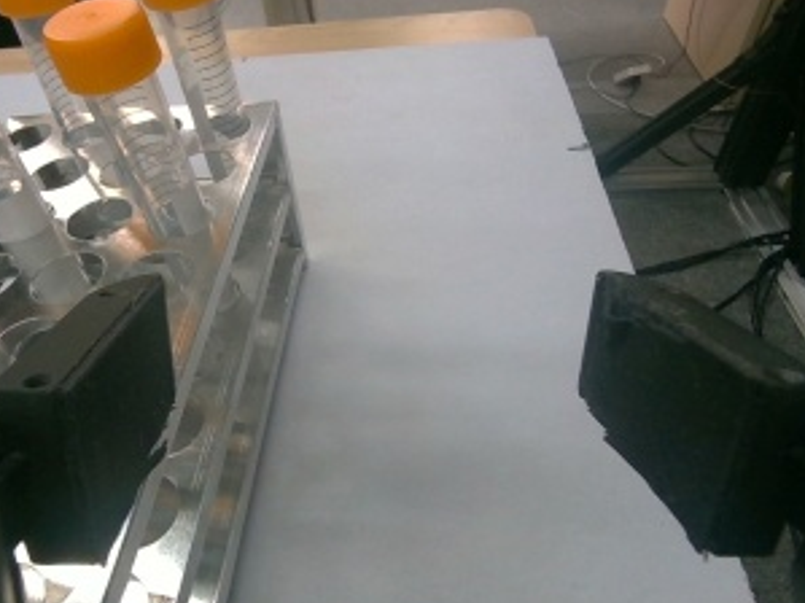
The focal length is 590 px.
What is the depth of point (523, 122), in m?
0.307
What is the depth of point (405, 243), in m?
0.255
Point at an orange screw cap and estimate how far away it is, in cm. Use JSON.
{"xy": [100, 39], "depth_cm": 11.1}
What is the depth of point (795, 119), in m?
1.097
